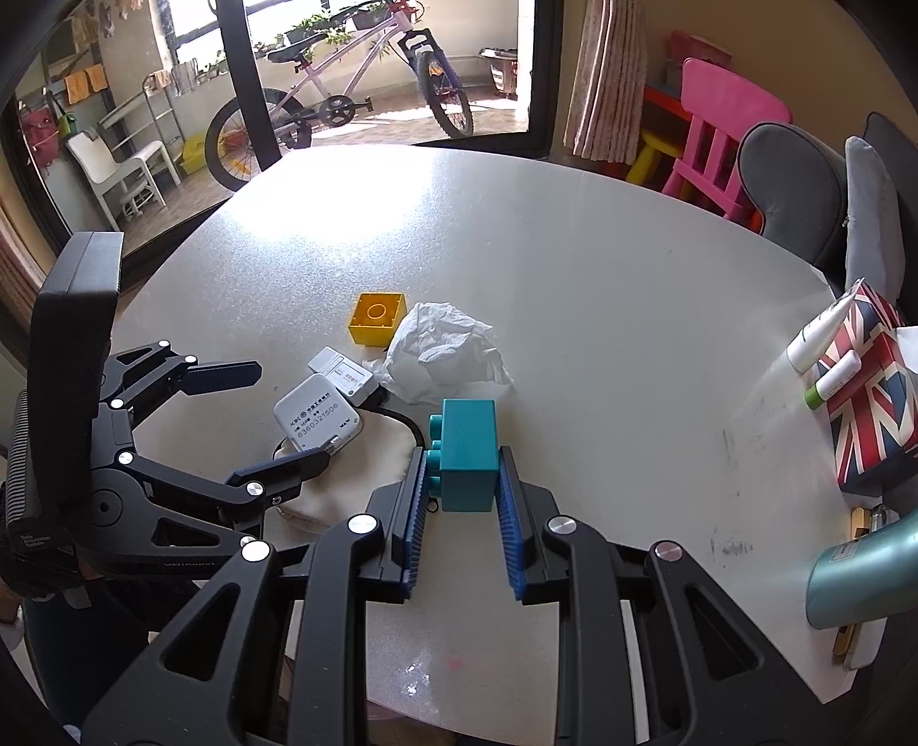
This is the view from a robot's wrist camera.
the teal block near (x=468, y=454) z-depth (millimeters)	111
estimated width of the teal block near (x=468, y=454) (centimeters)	2
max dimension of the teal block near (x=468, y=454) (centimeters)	4
